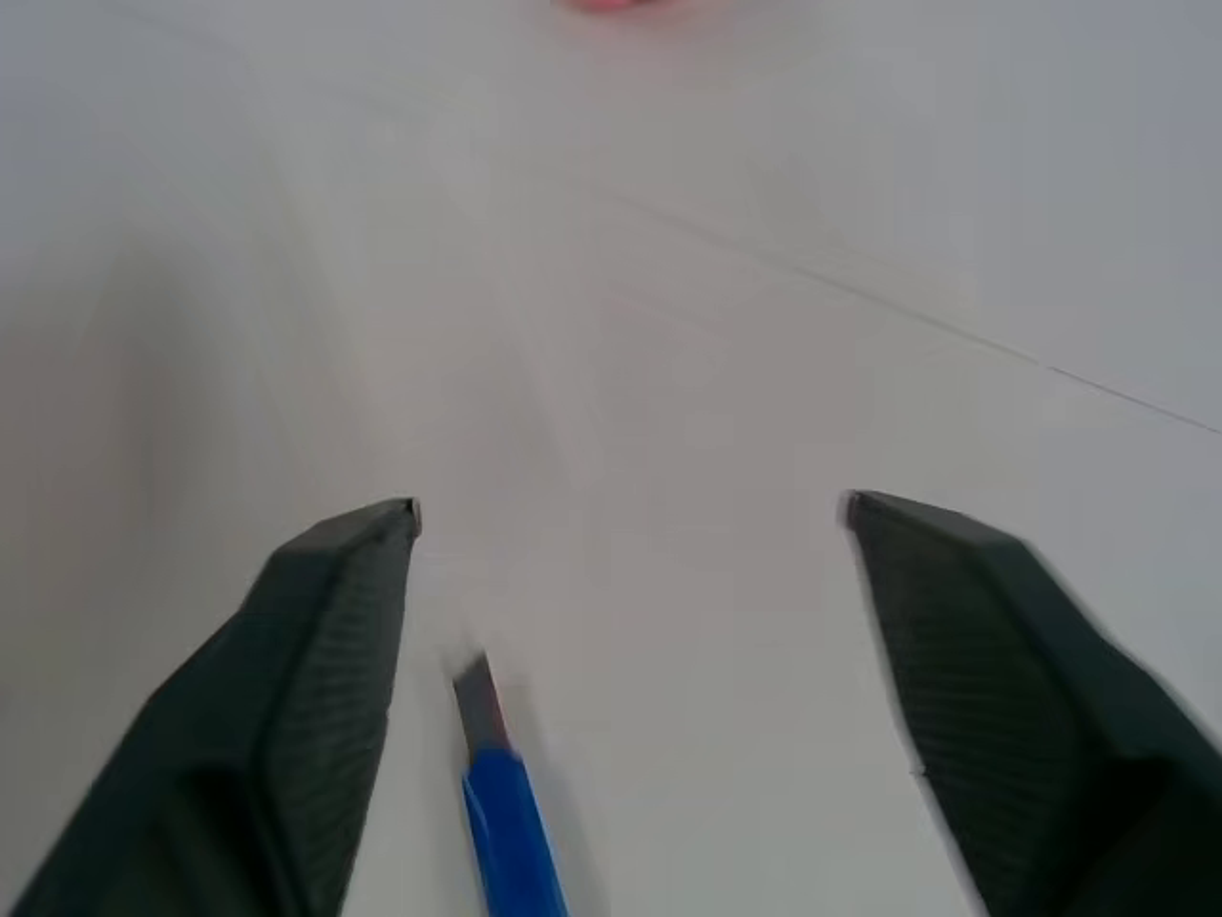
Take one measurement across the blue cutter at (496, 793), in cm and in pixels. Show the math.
Actual size ≈ 1.2 cm
Edges: (465, 802), (531, 784)
Apparent size = √((531 − 465)² + (802 − 784)²) = 68 px
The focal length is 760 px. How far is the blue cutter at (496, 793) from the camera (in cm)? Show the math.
Depth = focal length × actual size / apparent size = 760 × 1.2 / 68 = 13.4 cm
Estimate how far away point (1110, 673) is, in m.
0.06
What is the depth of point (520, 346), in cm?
18.1
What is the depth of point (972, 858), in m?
0.07
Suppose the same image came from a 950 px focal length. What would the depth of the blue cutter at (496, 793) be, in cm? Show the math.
Depth = focal length × actual size / apparent size = 950 × 1.2 / 68 = 16.8 cm
